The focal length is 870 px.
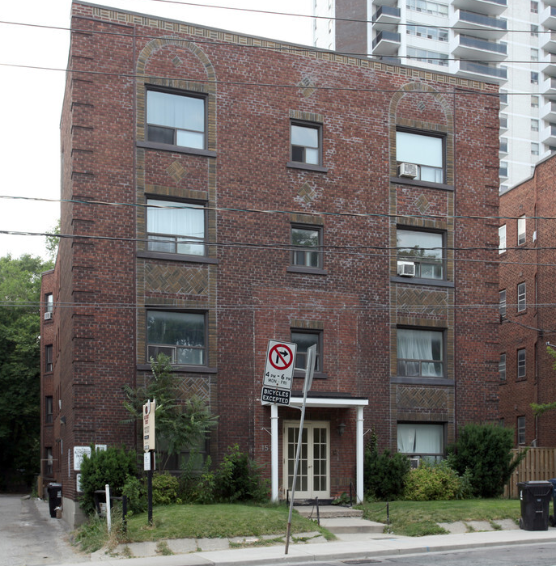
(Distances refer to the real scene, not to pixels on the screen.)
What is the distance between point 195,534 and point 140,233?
920 centimetres

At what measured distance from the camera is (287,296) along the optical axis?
25.3m

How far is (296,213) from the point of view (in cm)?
2573

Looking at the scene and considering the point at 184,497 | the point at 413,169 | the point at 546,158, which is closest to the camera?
the point at 184,497

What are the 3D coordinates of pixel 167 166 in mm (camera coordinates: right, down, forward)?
(-3102, -3273, 24517)

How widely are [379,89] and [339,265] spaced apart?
5934mm

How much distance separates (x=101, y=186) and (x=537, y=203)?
20.2 metres

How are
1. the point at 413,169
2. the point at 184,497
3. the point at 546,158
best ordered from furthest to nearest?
the point at 546,158 → the point at 413,169 → the point at 184,497

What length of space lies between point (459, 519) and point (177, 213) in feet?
36.5

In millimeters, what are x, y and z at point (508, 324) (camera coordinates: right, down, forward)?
(10148, 1832, 38423)

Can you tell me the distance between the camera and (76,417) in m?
22.7

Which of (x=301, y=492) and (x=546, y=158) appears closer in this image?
(x=301, y=492)

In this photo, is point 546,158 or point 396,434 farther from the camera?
point 546,158

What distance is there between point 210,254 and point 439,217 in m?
7.73

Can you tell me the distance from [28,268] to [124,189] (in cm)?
4420

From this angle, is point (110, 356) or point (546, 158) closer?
point (110, 356)

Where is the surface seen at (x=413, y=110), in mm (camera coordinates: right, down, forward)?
(4355, -5535, 27837)

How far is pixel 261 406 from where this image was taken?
24478mm

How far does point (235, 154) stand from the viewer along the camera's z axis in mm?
25322

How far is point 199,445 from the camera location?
2342 centimetres

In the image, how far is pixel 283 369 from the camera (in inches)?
628

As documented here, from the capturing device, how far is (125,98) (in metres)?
24.3

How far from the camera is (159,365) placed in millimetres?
23077
